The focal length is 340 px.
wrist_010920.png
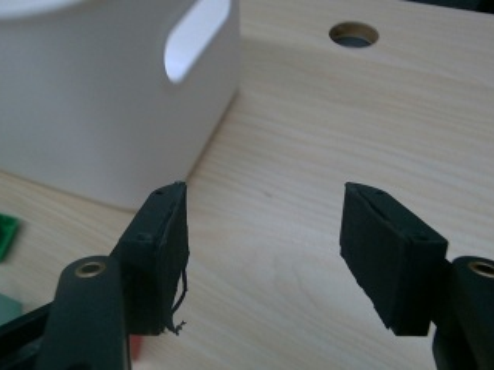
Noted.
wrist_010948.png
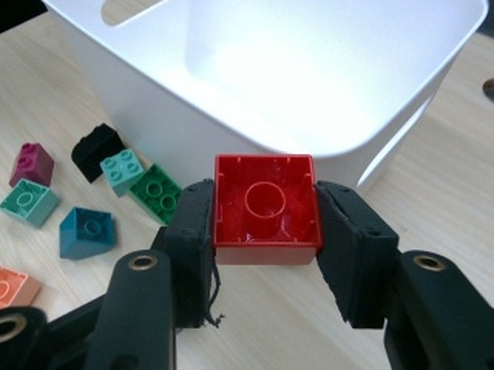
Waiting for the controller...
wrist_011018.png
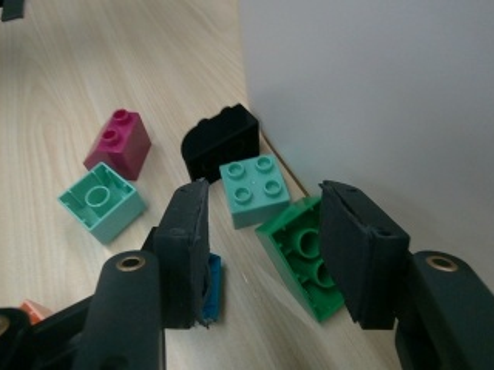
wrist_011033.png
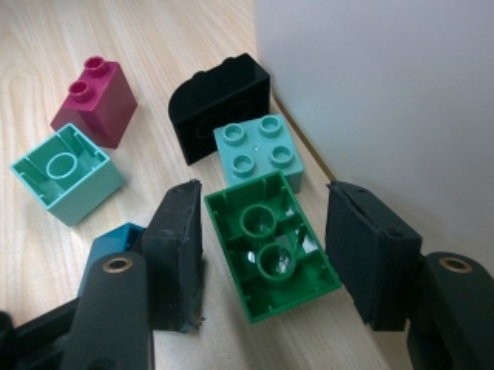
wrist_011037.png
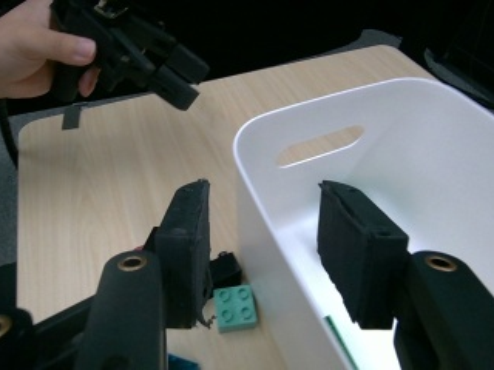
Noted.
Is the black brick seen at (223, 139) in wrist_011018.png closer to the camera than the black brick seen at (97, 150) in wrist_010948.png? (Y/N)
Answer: Y
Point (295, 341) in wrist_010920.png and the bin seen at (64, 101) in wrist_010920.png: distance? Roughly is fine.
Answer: 17 centimeters
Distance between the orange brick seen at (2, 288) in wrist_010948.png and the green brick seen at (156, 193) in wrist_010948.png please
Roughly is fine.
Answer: 13 centimeters
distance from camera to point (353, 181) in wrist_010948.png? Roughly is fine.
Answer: 17 centimeters
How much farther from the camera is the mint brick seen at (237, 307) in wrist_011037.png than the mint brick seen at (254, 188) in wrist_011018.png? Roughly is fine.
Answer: 10 centimeters
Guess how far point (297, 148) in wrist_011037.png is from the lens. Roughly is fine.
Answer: 42 centimeters
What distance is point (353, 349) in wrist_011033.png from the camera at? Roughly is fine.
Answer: 12 centimeters
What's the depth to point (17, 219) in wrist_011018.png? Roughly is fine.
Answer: 20 centimeters
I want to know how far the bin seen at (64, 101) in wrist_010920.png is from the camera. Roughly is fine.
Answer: 15 centimeters
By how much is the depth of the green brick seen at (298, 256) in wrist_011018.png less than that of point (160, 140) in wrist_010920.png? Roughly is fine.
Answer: 4 centimeters
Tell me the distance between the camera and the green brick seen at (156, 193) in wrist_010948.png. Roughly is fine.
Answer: 28 centimeters
